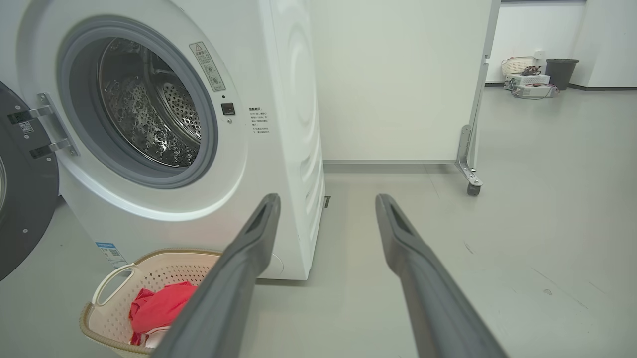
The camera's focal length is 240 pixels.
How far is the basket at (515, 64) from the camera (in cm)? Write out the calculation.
True size ~ 37.5 cm
Edges: (501, 68), (534, 61)
Size in pixels = sqrt((534 - 501)**2 + (68 - 61)**2) = 34 px
Distance = focal length * true size / size in pixels = 240 * 37.5 / 34 = 264.7 cm
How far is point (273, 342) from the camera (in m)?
0.55
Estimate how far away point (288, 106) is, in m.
0.48
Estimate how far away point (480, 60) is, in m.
0.86
